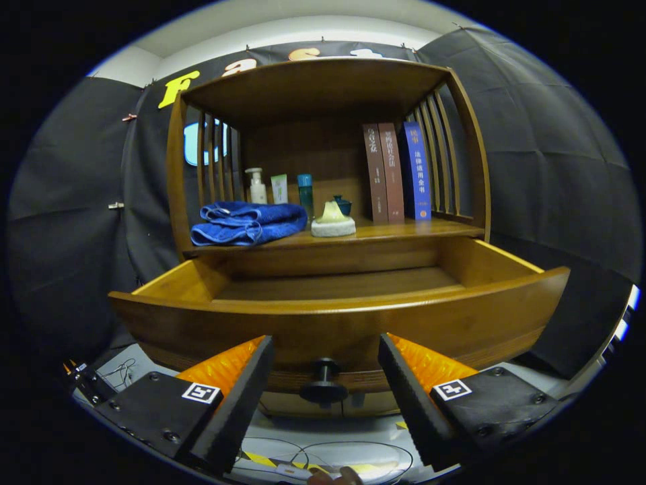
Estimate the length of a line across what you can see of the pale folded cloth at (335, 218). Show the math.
True span ≈ 6.3 cm
Endpoints: (313, 220), (351, 217)
Span in pixels = √((351 - 313)² + (220 - 217)²) = 38 px
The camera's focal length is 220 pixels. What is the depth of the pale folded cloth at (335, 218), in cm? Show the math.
Distance = focal length · true span / span in pixels = 220 · 6.3 / 38 = 36.5 cm
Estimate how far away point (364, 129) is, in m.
0.432
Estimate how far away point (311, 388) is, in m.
0.111
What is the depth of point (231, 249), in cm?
33.2
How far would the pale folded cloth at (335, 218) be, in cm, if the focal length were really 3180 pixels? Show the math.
Distance = focal length · true span / span in pixels = 3180 · 6.3 / 38 = 527.2 cm
